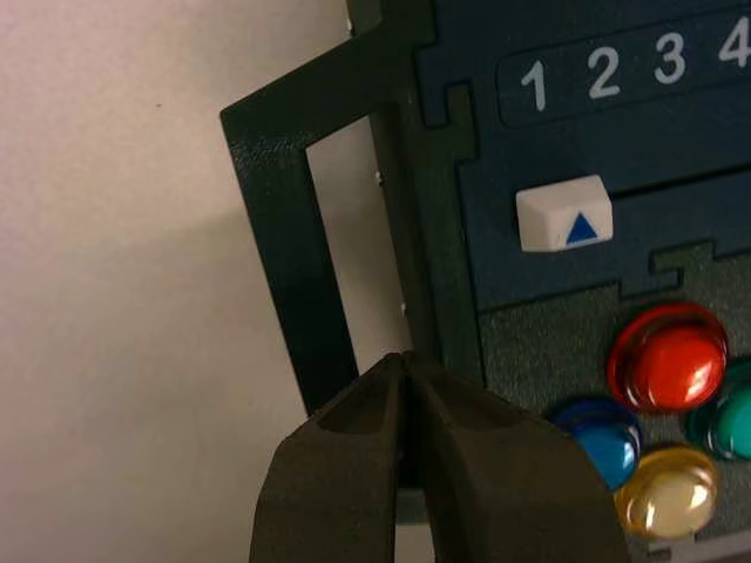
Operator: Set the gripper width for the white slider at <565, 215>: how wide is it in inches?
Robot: 0.8 inches
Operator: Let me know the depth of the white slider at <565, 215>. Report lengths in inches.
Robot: 4.2 inches
